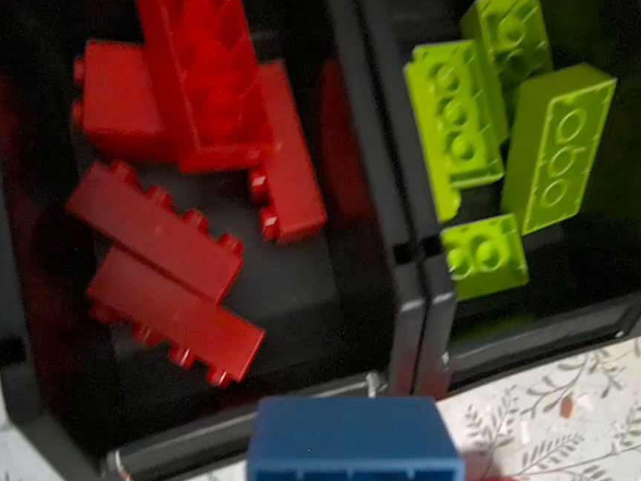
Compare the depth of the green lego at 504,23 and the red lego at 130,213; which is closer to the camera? The red lego
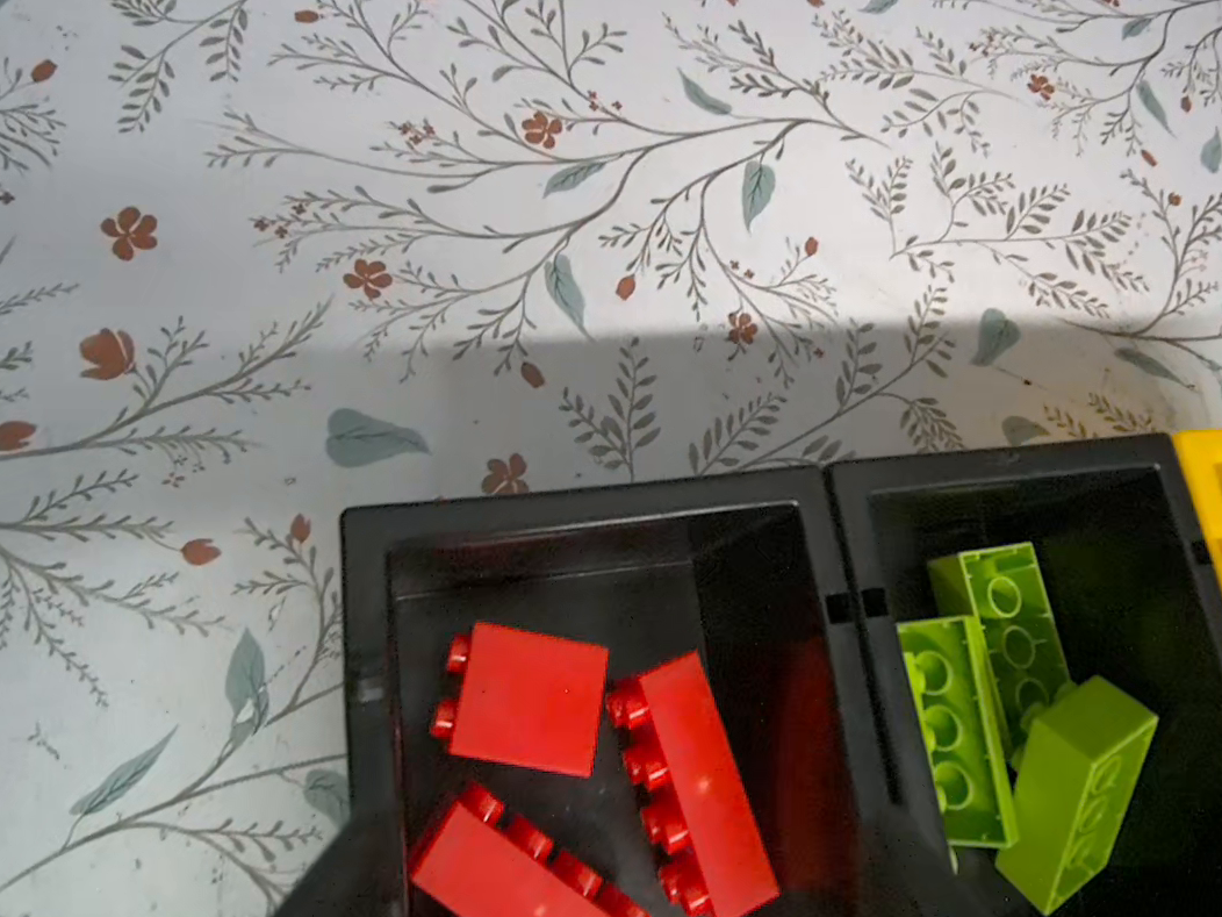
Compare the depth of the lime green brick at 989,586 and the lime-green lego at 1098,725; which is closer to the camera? The lime-green lego
